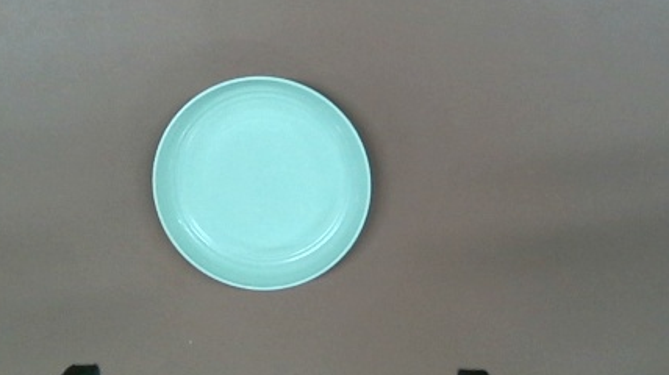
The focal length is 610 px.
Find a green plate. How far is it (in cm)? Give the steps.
Pixel: (261, 183)
Edge pixels: (152, 183), (372, 183)
Size in pixels = 372 - 152 = 220 px
True size ≈ 20.2 cm
Depth = focal length · true size / size in pixels = 610 · 20.2 / 220 = 56.0 cm
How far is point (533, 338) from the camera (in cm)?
59.8
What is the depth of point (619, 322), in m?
0.593
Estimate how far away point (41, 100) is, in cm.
56.7
